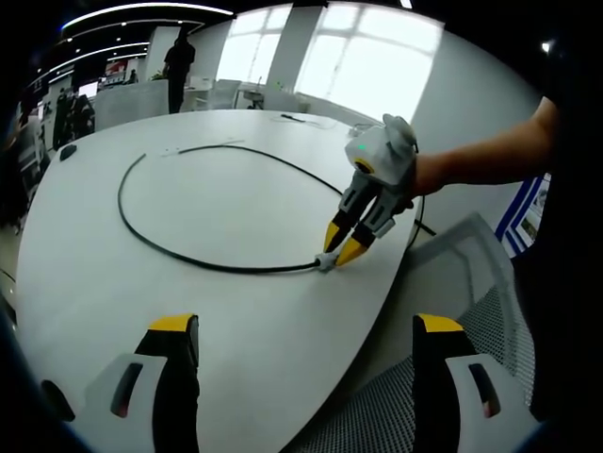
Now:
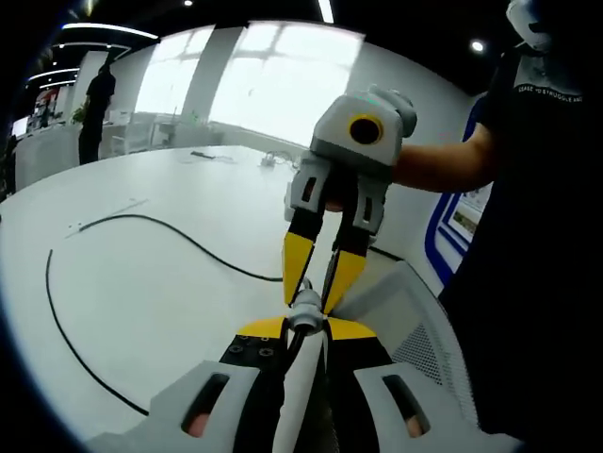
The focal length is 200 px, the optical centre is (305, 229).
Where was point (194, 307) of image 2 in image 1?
[290, 214]
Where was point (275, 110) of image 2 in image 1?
[361, 88]
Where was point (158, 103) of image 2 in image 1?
[241, 72]
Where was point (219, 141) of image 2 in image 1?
[305, 110]
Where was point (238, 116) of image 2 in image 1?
[325, 90]
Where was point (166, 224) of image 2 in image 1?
[265, 157]
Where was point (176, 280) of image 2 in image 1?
[275, 194]
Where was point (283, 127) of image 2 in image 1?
[369, 105]
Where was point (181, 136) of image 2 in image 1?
[269, 101]
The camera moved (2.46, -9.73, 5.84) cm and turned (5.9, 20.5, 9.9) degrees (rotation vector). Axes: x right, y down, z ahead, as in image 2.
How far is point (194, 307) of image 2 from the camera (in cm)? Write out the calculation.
Same point in image 1: (290, 214)
Lens distortion: too large to triangulate
Depth ≈ 26.1 cm
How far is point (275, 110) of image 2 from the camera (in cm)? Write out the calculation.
Same point in image 1: (361, 88)
Lens distortion: too large to triangulate
Depth ≈ 212.4 cm
